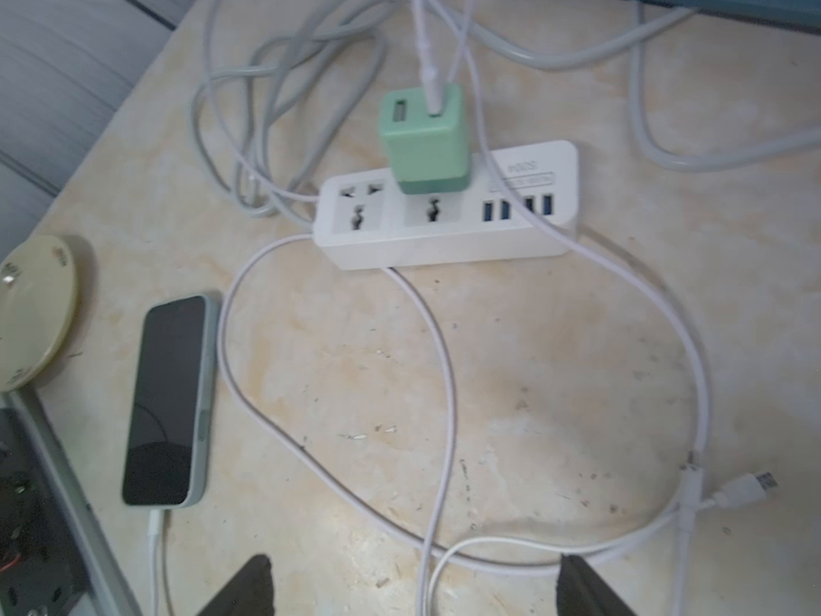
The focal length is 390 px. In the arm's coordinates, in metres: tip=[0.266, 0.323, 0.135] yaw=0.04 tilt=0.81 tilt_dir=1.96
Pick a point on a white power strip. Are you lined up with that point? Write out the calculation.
White power strip: at (446, 231)
Spot straight below the gripper: (499, 500)
Gap right in the image ≈ -0.018 m
Gap up in the image ≈ 0.134 m
Image right, in the arm's axes = (cos(yaw), sin(yaw)) = (cos(0.04), sin(0.04)) = (0.999, 0.040)
Image up, in the arm's axes = (-sin(yaw), cos(yaw)) = (-0.040, 0.999)
Move = gap right × image right + gap up × image up = -0.018 × (0.999, 0.040) + 0.134 × (-0.040, 0.999) = (-0.023, 0.133) m
Target = tip + move = (0.266, 0.323) + (-0.023, 0.133) = (0.243, 0.456) m
Length of the move = √((-0.023)² + 0.133²) = 0.135 m
Lined up (within 0.02 m)? 0.135 ≥ 0.02, so no
